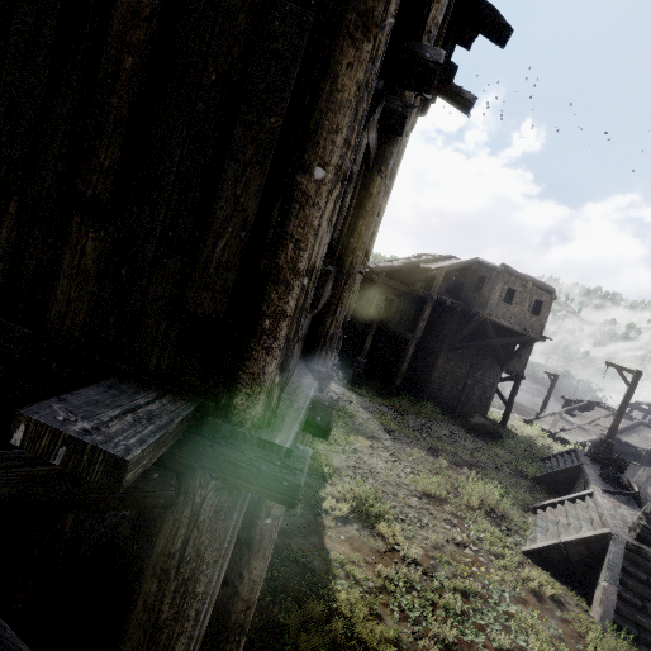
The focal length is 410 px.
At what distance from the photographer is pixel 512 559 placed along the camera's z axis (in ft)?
32.1

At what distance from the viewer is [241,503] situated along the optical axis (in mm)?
2231

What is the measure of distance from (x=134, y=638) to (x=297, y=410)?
1.45m

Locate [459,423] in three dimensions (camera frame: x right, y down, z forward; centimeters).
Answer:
(793, 583, 2338)

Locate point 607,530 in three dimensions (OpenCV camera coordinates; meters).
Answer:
(7.12, 5.17, 9.71)

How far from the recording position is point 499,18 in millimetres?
5655

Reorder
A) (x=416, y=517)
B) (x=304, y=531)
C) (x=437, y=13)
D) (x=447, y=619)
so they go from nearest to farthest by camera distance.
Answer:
(x=437, y=13)
(x=447, y=619)
(x=304, y=531)
(x=416, y=517)

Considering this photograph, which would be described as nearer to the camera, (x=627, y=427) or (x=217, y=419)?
(x=217, y=419)

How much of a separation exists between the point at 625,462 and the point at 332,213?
847 inches

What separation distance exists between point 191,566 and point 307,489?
8292 millimetres

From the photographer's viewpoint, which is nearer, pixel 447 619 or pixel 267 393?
pixel 267 393

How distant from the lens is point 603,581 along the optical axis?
8833 mm

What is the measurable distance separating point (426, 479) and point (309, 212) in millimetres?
11949

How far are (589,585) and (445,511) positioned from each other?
3784 mm

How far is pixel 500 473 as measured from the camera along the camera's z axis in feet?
54.0

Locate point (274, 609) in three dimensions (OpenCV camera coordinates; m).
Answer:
(-0.77, 4.36, 6.15)

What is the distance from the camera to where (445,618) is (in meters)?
7.07

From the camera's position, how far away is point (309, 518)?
877cm

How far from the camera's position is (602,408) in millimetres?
32212

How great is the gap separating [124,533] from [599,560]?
425 inches

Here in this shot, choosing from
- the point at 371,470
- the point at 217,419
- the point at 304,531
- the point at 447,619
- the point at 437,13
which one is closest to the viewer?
the point at 217,419

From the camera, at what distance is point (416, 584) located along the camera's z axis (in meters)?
7.63

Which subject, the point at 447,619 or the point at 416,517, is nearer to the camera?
the point at 447,619
